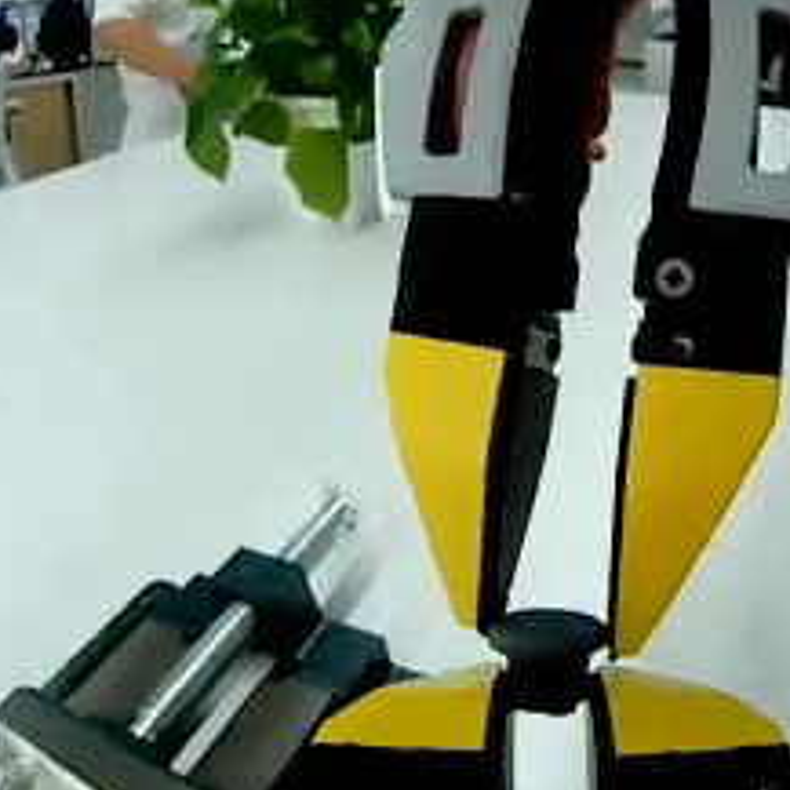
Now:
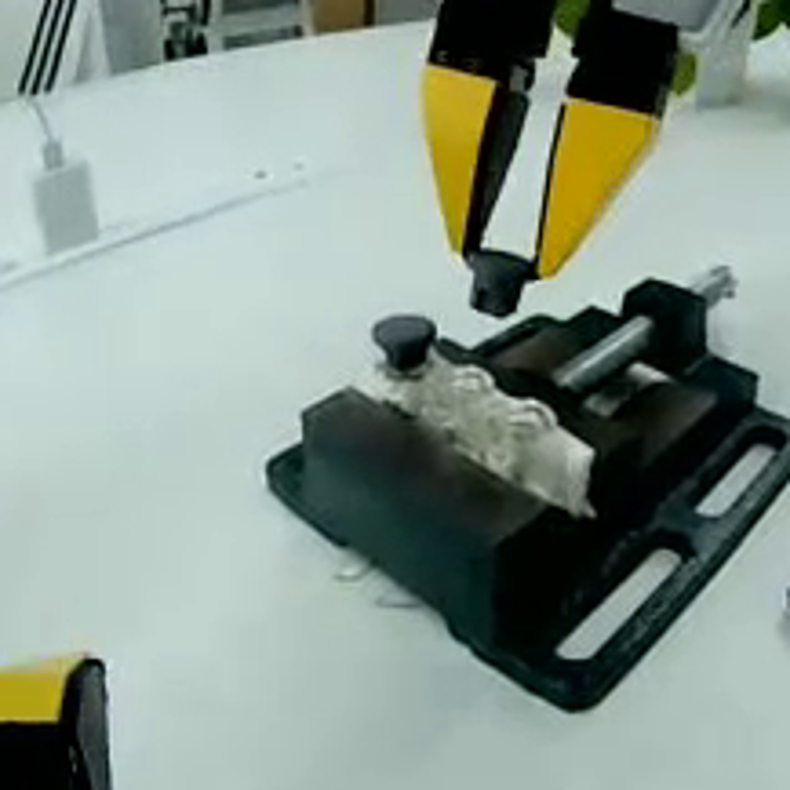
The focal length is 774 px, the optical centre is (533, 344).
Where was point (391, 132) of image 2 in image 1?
[37, 326]
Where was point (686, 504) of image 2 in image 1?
out of view
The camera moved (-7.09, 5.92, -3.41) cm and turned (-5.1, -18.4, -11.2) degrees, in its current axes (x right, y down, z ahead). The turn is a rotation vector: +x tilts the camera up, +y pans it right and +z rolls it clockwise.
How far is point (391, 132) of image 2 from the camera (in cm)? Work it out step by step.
Match in image 1: (37, 326)
Lens distortion: too large to triangulate
Estimated depth ≈ 63.6 cm
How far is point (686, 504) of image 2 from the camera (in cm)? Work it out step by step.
Match in image 1: out of view, so can't triangulate
Estimated depth ≈ 24.0 cm
